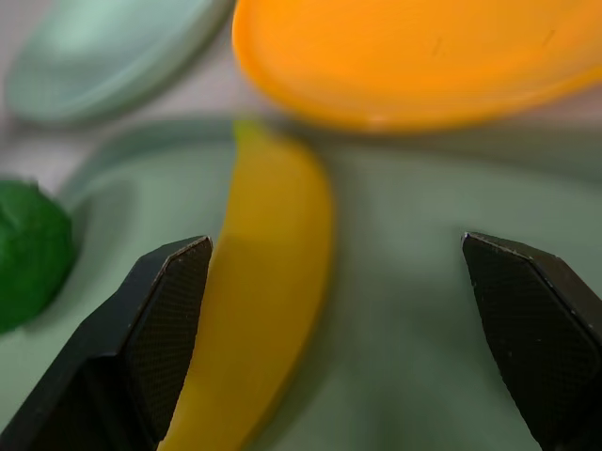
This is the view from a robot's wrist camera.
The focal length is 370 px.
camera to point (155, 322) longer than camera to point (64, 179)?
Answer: no
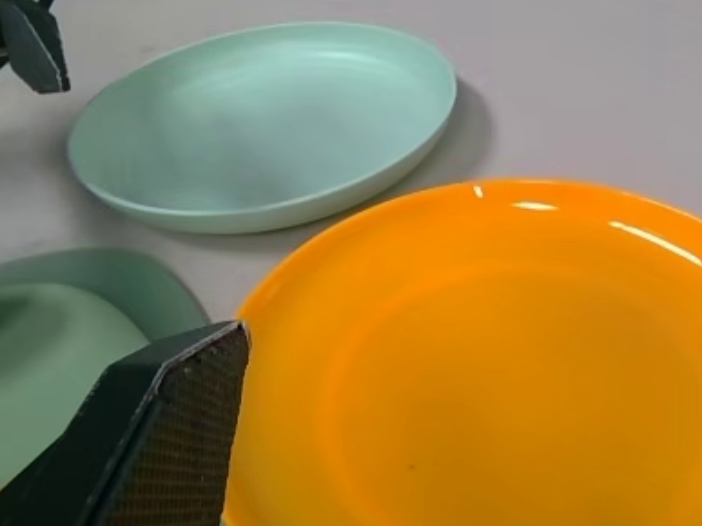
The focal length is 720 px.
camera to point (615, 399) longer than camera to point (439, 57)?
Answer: no
